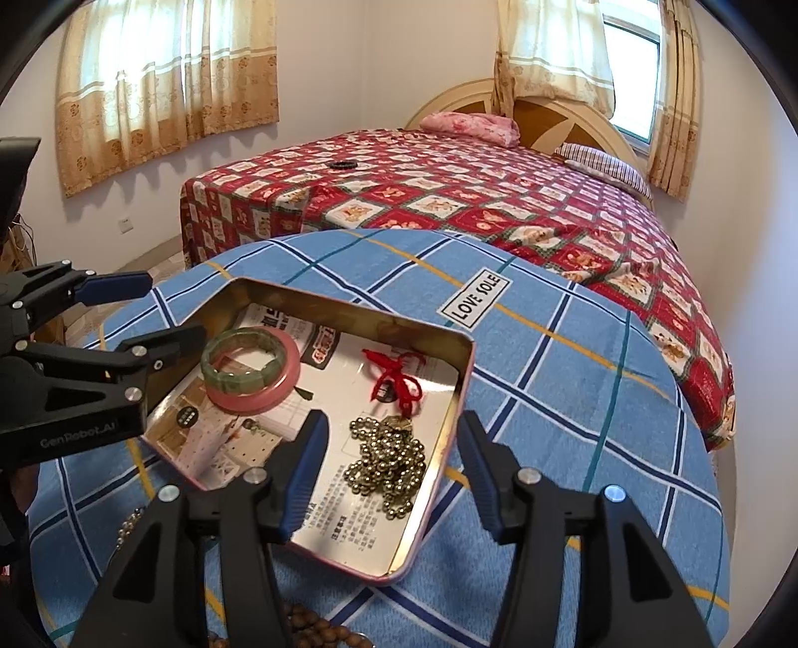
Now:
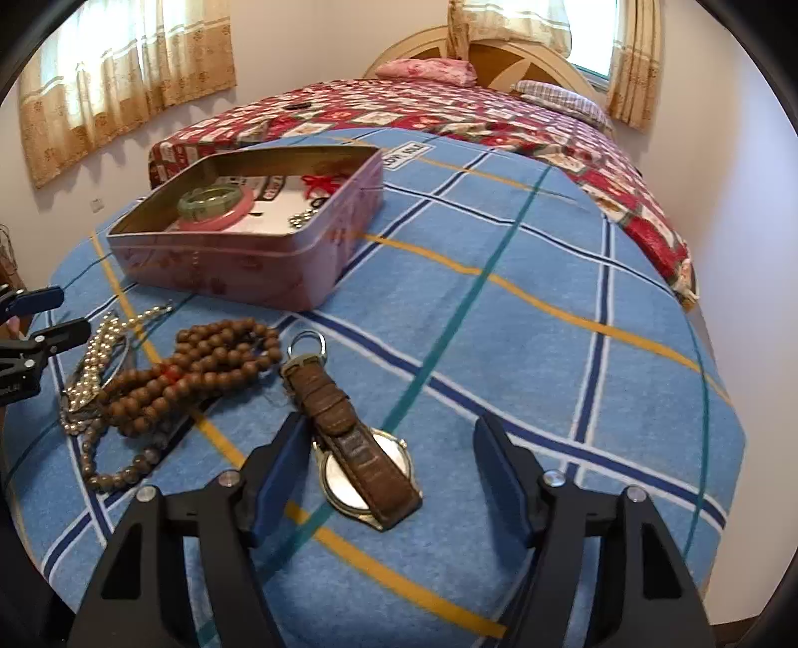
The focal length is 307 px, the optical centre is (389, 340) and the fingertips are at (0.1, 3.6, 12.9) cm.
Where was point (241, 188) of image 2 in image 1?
[281, 340]
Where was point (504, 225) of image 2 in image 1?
[590, 442]
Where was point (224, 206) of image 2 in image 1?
[262, 381]
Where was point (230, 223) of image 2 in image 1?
[270, 404]
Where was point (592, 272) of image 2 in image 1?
[659, 502]
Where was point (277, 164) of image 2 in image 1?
[329, 314]
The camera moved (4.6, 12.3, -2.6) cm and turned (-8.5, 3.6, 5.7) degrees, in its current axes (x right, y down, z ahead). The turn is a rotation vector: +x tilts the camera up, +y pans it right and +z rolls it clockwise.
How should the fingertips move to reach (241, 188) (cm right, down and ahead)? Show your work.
In image 1: (281, 340)
Lens distortion: too large to triangulate
Estimated depth: about 24.3 cm
Right of the camera: about -14.3 cm
Down from the camera: about -14.6 cm
Offset = (right, down, depth) - fingertips = (-14.3, -14.6, 24.3) - (0.1, 3.6, 12.9) = (-14.4, -18.2, 11.4) cm
Is that point where the fingertips would close? no
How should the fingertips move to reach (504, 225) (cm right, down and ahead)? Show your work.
In image 1: (590, 442)
Lens distortion: too large to triangulate
Estimated depth: about 21.6 cm
Right of the camera: about 9.0 cm
Down from the camera: about -9.0 cm
Offset = (right, down, depth) - fingertips = (9.0, -9.0, 21.6) - (0.1, 3.6, 12.9) = (8.9, -12.6, 8.7) cm
Is that point where the fingertips would close? no
